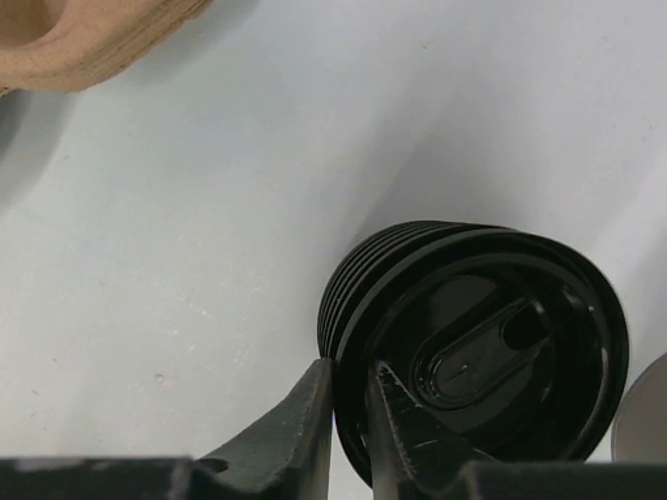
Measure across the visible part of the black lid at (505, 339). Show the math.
Physical span ≈ 8.8 cm
Endpoints: (333, 358), (625, 326)
Span in the image = √((625 - 333)² + (358 - 326)²) = 294 px
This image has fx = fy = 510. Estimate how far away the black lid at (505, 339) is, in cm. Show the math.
Depth = focal length · physical span / span in the image = 510 · 8.8 / 294 = 15.3 cm
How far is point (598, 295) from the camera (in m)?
0.15
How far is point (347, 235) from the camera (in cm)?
22.3
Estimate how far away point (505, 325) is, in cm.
16.2
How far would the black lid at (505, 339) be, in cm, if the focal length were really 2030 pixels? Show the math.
Depth = focal length · physical span / span in the image = 2030 · 8.8 / 294 = 60.8 cm
